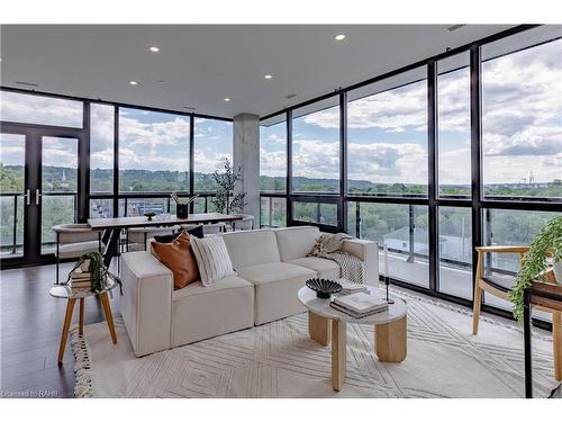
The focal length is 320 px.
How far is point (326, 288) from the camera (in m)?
2.24
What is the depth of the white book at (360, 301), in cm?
198.0
